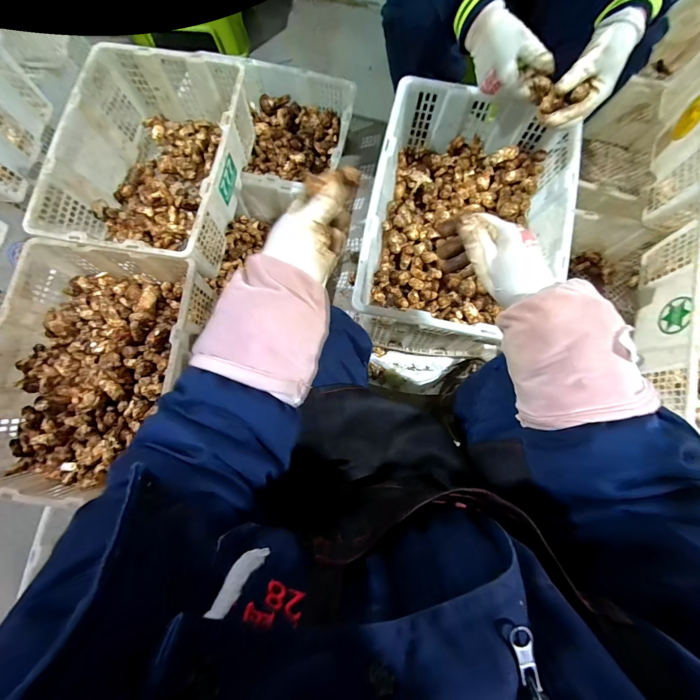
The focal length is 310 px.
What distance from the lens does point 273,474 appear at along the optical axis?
12.11 inches

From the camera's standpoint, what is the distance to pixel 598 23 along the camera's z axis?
49.8cm

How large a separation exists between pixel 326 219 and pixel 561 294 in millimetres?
250

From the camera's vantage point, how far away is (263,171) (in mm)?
910

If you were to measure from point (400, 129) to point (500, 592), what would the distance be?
0.79 meters

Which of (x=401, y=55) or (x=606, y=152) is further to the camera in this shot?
(x=606, y=152)

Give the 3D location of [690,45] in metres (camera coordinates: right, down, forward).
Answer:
(1.124, -1.004, 1.022)

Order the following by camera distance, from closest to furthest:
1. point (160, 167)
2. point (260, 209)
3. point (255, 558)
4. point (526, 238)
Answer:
point (255, 558)
point (526, 238)
point (160, 167)
point (260, 209)

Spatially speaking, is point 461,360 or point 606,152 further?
point 606,152

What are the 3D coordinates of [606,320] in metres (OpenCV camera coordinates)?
(0.234, -0.027, 0.282)

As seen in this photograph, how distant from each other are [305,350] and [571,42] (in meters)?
0.73

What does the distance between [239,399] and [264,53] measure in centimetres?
138.2

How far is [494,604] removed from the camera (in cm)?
14.0

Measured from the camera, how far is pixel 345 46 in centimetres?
107.9

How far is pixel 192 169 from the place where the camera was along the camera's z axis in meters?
0.79

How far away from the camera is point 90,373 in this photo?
652mm

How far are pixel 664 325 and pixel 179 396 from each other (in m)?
0.92

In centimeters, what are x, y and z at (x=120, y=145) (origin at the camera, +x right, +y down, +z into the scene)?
(-58.4, -52.0, 78.9)

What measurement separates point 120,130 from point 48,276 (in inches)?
16.30

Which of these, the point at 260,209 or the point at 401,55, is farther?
the point at 260,209

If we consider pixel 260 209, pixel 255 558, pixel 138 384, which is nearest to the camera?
pixel 255 558

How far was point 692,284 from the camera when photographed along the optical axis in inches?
24.33

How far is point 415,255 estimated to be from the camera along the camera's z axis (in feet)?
2.09
